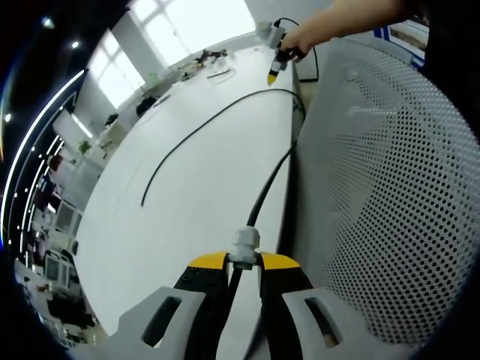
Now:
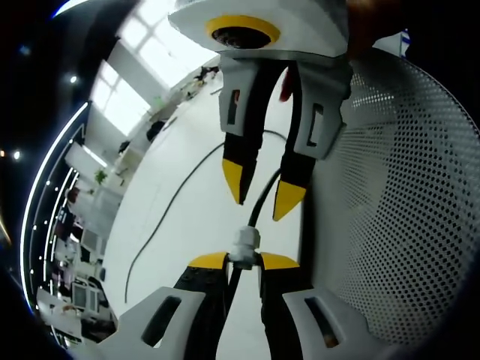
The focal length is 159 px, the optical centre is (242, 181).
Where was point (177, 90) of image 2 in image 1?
[175, 69]
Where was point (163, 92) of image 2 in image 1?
[160, 69]
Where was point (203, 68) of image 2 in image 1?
[205, 52]
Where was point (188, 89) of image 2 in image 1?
[186, 70]
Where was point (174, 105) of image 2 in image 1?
[169, 83]
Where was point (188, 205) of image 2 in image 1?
[168, 183]
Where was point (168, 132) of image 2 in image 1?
[158, 109]
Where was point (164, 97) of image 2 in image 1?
[160, 75]
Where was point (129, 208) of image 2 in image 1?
[108, 182]
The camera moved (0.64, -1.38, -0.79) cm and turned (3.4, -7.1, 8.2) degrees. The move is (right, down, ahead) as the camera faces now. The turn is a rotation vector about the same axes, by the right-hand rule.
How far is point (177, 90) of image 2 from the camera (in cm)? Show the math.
Match in image 1: (175, 69)
Lens distortion: too large to triangulate
Estimated depth ≈ 217.9 cm
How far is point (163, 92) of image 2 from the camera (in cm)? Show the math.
Match in image 1: (160, 69)
Lens distortion: too large to triangulate
Estimated depth ≈ 235.1 cm
